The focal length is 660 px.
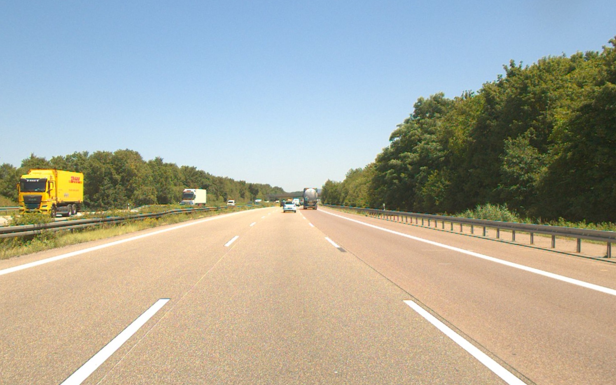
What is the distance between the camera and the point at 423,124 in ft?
260

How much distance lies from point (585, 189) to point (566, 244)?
1766 centimetres

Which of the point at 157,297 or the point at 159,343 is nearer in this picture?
the point at 159,343

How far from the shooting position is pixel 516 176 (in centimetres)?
4972

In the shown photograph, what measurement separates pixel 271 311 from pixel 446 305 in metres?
2.72

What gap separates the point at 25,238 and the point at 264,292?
1307 centimetres

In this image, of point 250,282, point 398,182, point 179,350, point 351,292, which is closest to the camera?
point 179,350

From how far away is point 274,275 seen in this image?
540 inches

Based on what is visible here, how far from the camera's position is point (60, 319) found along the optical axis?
27.5 feet

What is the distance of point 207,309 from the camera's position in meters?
9.29

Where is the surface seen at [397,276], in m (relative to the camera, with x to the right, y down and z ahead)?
(1.87, 1.67, 14.00)

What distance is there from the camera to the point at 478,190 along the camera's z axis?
56814mm

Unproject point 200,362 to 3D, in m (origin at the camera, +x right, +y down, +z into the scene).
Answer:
(-1.02, 1.54, 6.28)

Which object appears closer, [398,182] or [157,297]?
[157,297]

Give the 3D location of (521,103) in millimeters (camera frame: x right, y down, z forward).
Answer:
(16806, -6690, 53044)

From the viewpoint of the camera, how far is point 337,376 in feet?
19.2

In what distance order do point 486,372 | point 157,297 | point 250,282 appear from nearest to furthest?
point 486,372 < point 157,297 < point 250,282

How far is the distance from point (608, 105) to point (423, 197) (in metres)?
32.2

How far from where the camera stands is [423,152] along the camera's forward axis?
7412 cm

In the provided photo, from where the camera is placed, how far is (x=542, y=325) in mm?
8398

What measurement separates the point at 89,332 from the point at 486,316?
5.21 m

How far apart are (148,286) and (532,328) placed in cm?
649

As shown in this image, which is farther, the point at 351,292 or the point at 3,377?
the point at 351,292
